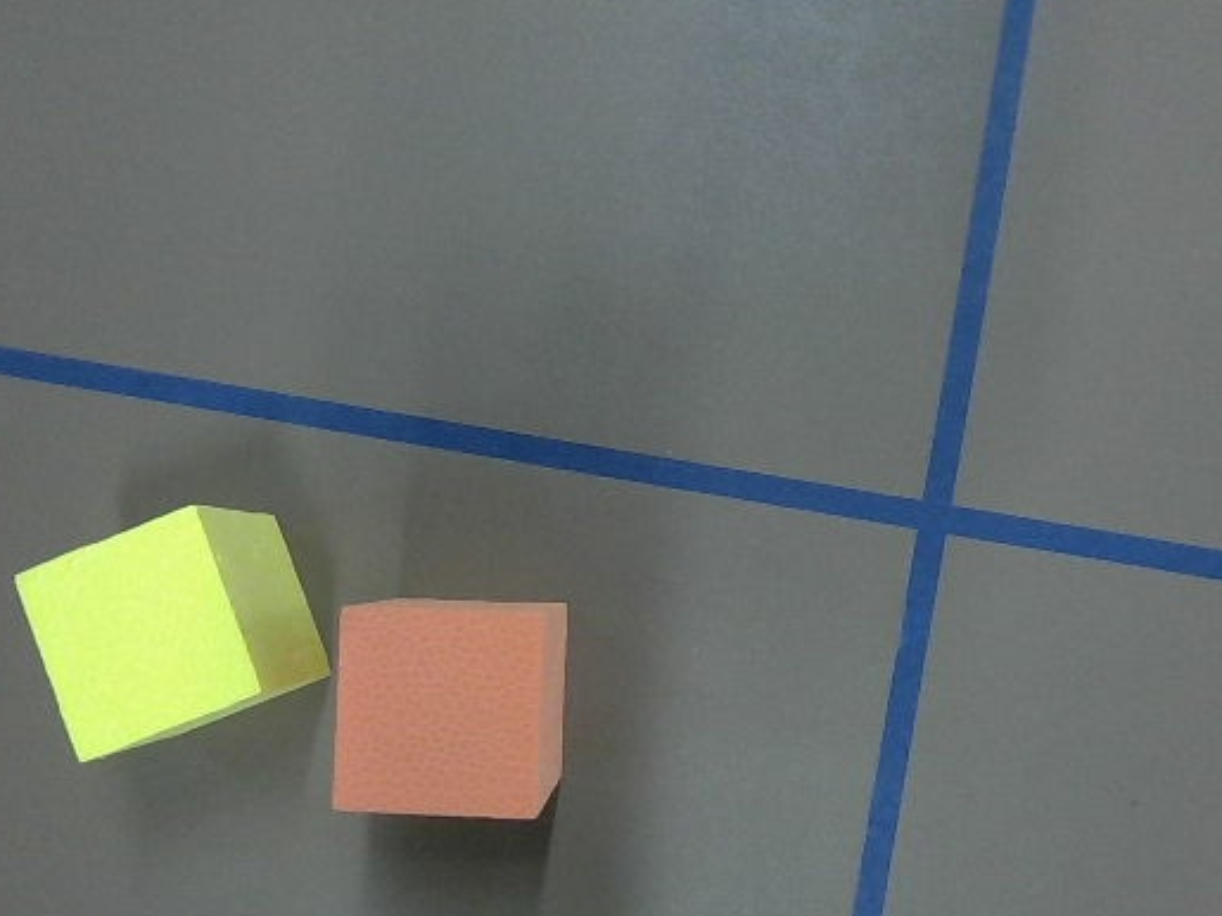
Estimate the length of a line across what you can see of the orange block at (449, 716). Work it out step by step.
Actual size ≈ 6.2 cm
Opposite edges: (446, 815), (453, 602)
Size in pixels = √((453 − 446)² + (815 − 602)²) = 213 px
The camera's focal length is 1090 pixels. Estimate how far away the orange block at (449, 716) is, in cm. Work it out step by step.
Depth = focal length × actual size / size in pixels = 1090 × 6.2 / 213 = 31.7 cm
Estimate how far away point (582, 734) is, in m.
0.381
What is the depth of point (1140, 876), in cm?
37.0
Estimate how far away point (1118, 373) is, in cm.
37.3
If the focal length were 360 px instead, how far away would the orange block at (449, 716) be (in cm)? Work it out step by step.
Depth = focal length × actual size / size in pixels = 360 × 6.2 / 213 = 10.5 cm
